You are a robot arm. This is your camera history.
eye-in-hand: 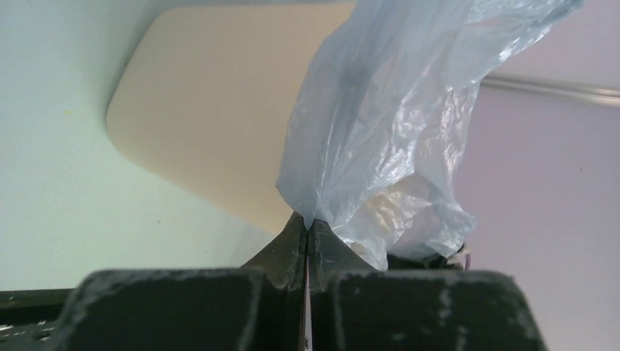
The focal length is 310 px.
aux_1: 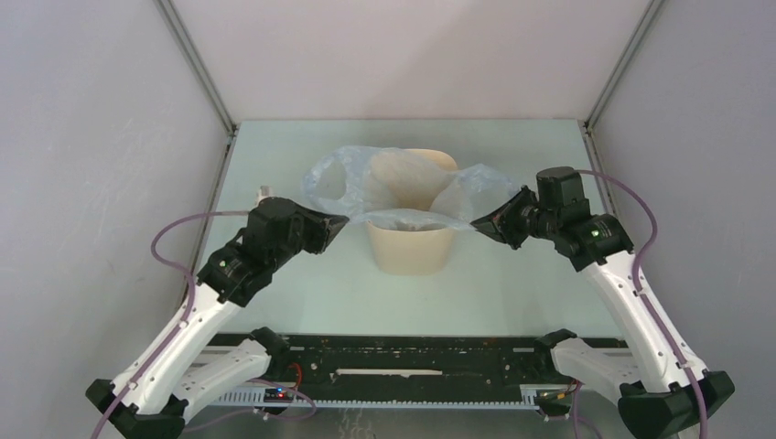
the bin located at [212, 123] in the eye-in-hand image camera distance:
23.8 centimeters
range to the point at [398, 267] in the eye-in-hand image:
38.7 centimeters
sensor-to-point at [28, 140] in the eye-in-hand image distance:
26.2 centimeters
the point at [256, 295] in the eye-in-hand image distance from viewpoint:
3.5 centimeters
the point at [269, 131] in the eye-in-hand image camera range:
21.4 centimeters
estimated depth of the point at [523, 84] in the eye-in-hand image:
82.1 centimeters
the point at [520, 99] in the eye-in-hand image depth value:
83.0 centimeters
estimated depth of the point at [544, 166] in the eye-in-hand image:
77.1 centimeters
